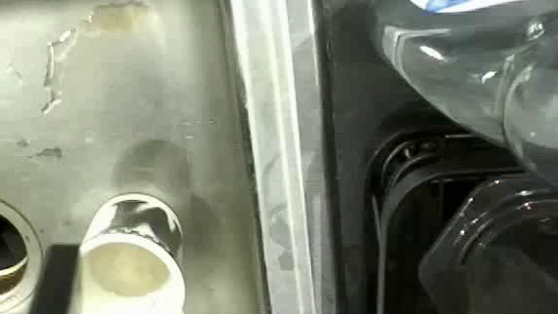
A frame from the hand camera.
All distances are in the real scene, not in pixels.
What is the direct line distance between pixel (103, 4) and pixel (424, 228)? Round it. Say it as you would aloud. Ten inches.
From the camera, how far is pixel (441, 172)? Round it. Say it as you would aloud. Fourteen inches.
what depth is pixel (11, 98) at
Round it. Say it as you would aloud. Twenty inches.
